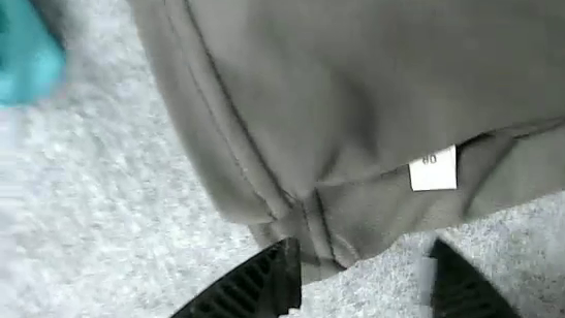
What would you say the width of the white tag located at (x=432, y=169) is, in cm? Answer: Around 1.7 cm
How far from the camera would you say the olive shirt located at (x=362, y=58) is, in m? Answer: Around 0.161 m
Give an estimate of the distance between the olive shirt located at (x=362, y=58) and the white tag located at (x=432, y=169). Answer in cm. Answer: Around 4.7 cm
